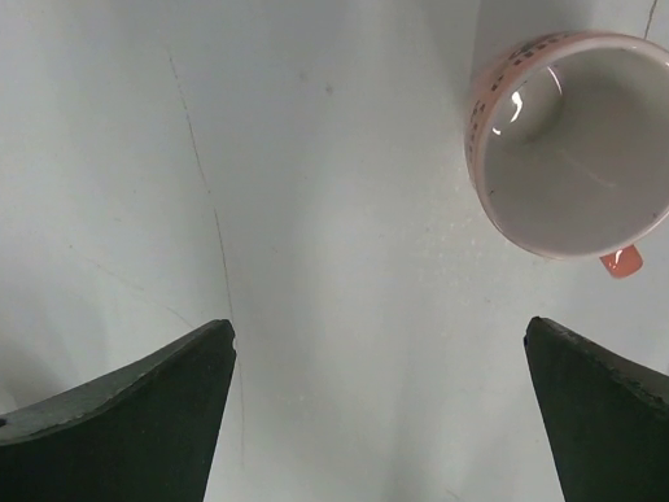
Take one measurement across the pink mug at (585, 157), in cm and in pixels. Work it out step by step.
True span: about 6.8 cm
Edges: (578, 32), (591, 255)
Span in the image = sqrt((591 - 578)^2 + (255 - 32)^2) = 223 px
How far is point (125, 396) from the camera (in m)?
0.09
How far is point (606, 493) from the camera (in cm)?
9.7
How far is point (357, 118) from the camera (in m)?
0.24
